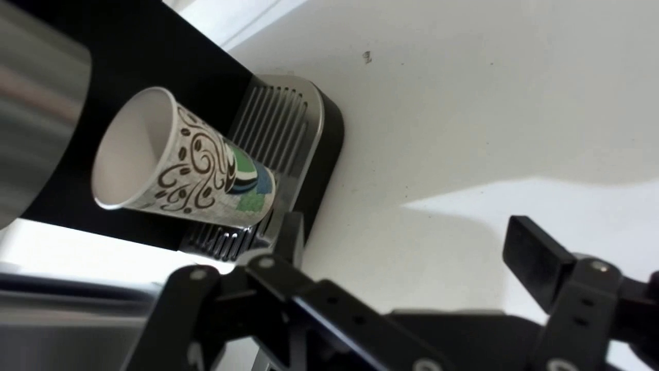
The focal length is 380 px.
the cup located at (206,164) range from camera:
25.5 centimetres
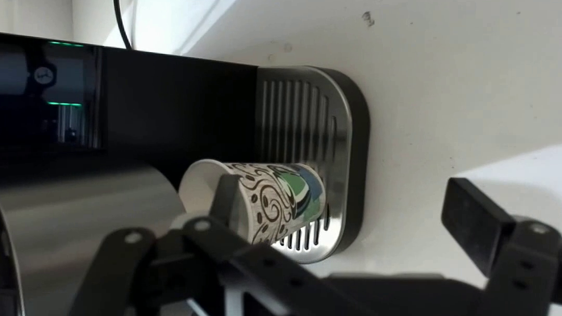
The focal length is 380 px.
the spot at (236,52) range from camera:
47.8 centimetres
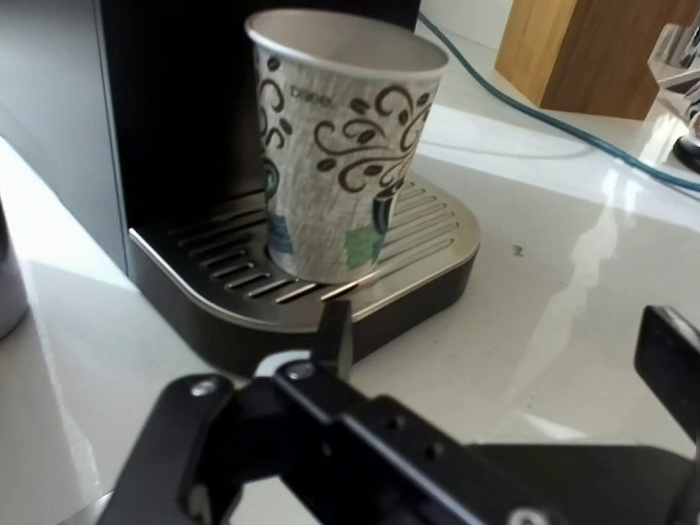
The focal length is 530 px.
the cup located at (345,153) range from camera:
22.2 centimetres
